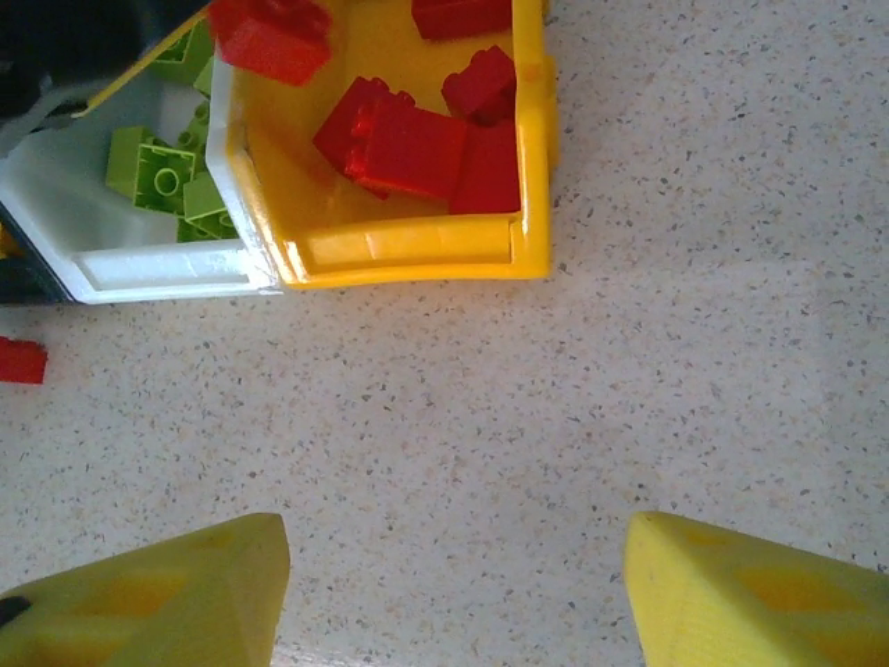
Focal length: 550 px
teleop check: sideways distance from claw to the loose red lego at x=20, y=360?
I'd say 24.2 centimeters left.
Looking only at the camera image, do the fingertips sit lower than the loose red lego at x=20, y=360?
Yes.
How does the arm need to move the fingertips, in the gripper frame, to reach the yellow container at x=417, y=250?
Move 1.4 centimeters left, 0.5 centimeters up and 15.1 centimeters forward.
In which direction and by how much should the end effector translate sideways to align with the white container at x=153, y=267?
14.2 centimeters left, more or less.
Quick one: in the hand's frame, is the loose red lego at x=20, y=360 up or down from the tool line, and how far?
For the arm to point straight at the loose red lego at x=20, y=360, its up/down shift in the gripper's own frame is 7.3 centimeters down.
